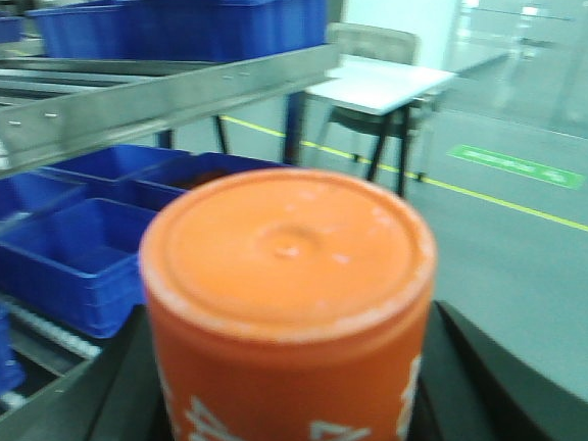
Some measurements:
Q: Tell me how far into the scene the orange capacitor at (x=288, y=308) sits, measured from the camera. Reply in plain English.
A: 0.2 feet from the camera.
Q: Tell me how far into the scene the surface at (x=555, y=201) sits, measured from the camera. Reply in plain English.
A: 12.4 feet from the camera.
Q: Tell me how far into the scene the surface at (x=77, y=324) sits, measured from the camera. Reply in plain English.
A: 4.0 feet from the camera.
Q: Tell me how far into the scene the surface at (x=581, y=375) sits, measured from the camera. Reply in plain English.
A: 7.4 feet from the camera.
